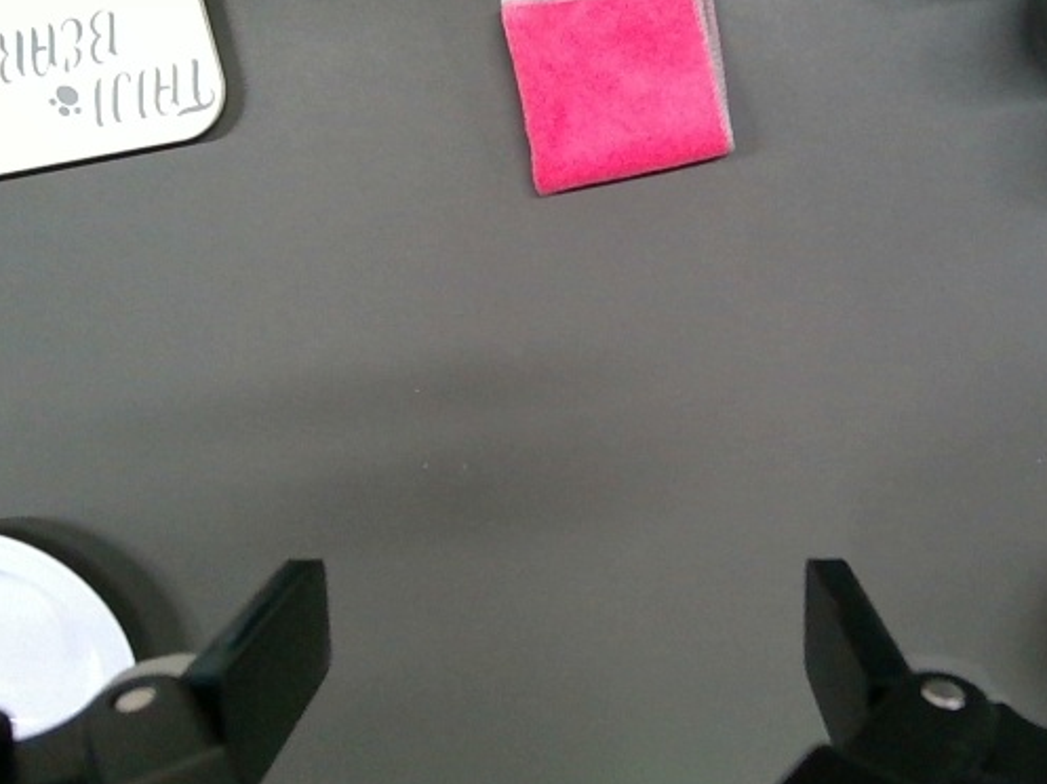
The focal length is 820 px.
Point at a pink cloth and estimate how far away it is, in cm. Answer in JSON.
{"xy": [620, 81], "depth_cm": 47.0}
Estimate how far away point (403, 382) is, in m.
0.538
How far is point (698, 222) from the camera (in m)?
0.505
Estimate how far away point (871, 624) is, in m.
0.123
